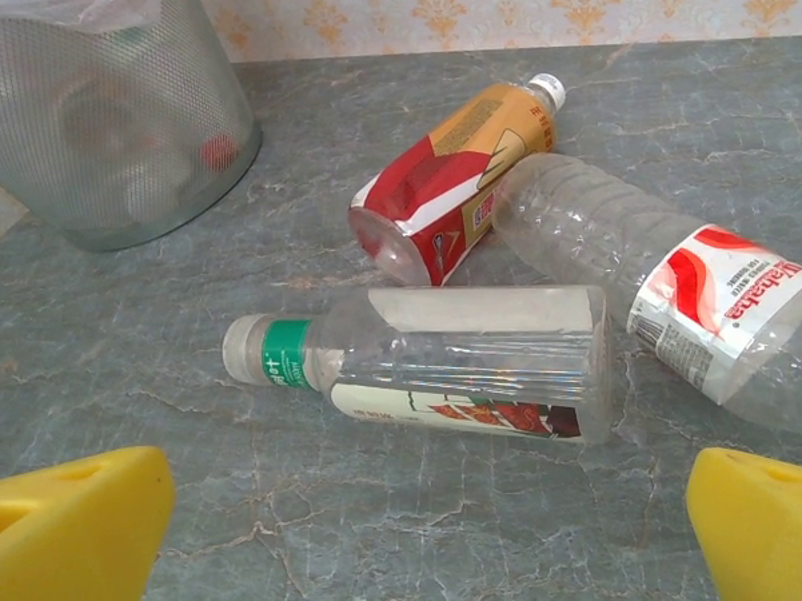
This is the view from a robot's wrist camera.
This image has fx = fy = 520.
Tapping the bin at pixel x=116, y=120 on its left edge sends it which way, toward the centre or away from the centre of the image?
toward the centre
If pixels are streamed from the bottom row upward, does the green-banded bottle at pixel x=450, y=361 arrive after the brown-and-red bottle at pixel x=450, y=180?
no
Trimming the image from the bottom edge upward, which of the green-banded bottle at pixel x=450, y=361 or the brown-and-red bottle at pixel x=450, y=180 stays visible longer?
the brown-and-red bottle
